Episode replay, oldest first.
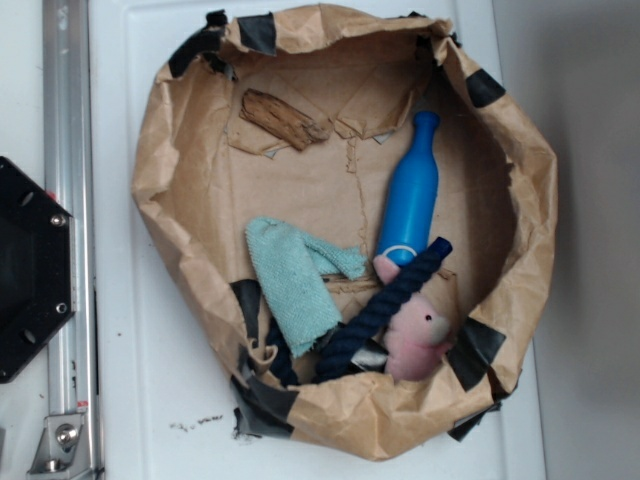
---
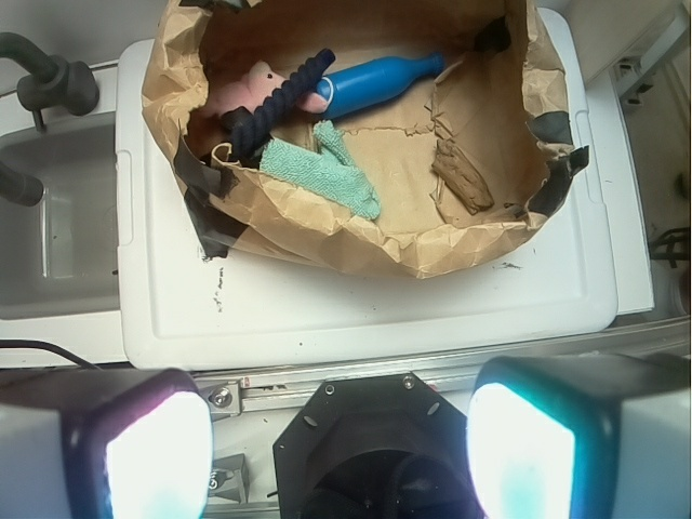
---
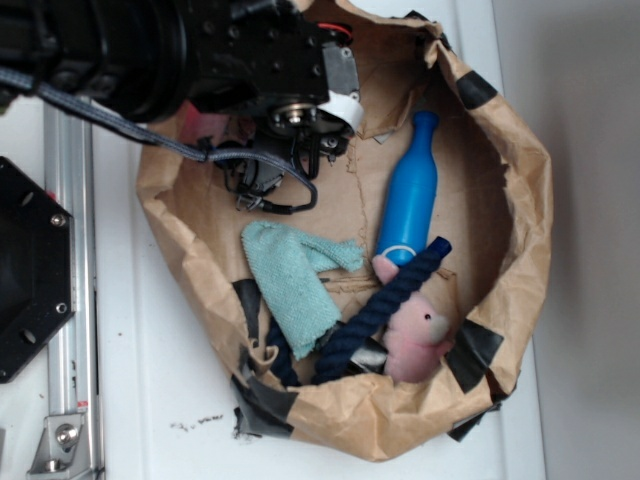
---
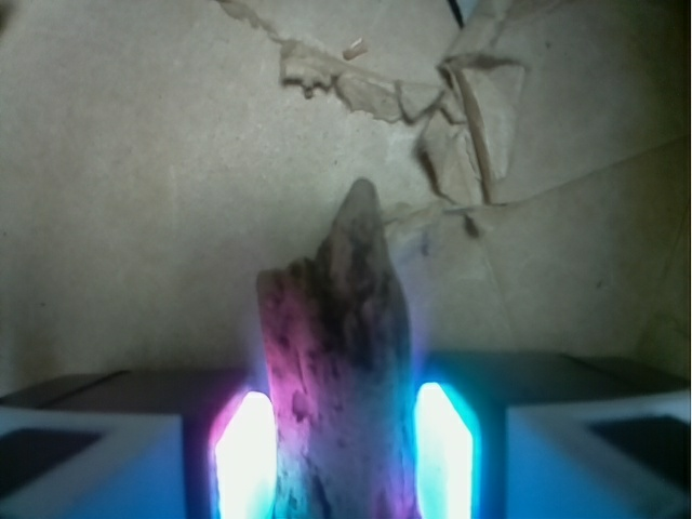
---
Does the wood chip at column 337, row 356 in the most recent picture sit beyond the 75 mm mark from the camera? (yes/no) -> No.
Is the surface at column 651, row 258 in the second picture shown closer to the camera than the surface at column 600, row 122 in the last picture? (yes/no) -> No.
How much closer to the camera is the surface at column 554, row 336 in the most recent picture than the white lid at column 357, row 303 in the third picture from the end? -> 236 mm.
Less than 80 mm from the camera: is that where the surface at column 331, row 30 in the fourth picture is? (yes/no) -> Yes.
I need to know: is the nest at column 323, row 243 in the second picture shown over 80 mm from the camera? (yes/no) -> Yes.
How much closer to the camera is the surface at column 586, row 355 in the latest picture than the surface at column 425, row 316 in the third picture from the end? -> 233 mm.
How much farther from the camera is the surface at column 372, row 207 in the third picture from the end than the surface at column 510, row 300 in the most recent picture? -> 225 mm.
